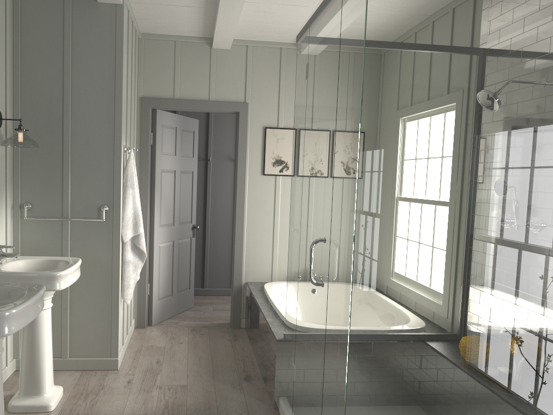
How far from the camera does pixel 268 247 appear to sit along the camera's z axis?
15.6 ft

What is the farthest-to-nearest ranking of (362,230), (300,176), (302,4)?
(302,4), (300,176), (362,230)

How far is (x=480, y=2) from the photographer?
189 cm

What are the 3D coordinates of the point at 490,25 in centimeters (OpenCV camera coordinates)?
(81, -69, 190)

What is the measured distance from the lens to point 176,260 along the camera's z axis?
500 centimetres

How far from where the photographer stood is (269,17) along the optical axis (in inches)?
155

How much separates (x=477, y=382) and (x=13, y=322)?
75.8 inches

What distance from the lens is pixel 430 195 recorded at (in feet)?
6.24

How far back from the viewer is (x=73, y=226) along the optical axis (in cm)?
343

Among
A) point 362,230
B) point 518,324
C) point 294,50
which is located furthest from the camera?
point 294,50

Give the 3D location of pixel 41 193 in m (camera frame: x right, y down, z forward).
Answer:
(-1.70, -0.10, 3.38)

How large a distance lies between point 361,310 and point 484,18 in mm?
1199

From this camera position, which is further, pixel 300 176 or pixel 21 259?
pixel 21 259

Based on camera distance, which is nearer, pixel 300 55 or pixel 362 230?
pixel 362 230

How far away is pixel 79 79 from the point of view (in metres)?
3.38

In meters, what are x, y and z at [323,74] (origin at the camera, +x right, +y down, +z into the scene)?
(0.23, -0.64, 2.36)

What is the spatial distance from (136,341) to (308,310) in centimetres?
229

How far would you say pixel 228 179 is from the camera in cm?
594

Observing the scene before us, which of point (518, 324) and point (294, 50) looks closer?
point (518, 324)

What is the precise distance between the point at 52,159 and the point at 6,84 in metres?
0.57

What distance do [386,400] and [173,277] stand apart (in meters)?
3.37

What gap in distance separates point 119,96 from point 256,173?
64.1 inches

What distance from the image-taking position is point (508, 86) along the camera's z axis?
193 cm
